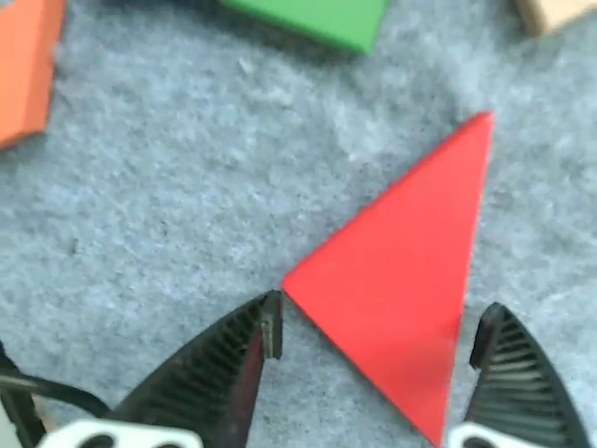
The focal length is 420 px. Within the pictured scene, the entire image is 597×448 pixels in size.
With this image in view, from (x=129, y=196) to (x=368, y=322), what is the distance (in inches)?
2.94

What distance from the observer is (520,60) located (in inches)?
3.88

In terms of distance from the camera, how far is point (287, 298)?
0.405ft

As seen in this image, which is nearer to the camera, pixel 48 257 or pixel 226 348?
pixel 226 348

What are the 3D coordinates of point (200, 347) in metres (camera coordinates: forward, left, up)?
(0.096, 0.025, -0.028)

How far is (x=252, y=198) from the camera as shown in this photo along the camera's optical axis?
0.375 feet

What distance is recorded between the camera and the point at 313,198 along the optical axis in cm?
11.3

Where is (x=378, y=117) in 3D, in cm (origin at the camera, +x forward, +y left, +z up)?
(10.5, -1.7, 2.7)

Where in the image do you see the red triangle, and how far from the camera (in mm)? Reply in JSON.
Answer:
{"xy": [401, 281], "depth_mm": 111}

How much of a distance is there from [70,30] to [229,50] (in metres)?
0.04

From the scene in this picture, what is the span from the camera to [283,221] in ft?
0.38

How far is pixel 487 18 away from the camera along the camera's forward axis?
96mm

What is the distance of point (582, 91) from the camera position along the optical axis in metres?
0.10

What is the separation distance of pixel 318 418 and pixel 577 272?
0.09 meters

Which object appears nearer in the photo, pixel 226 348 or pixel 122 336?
pixel 226 348

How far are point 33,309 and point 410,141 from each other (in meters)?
0.12

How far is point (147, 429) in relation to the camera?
7.4cm
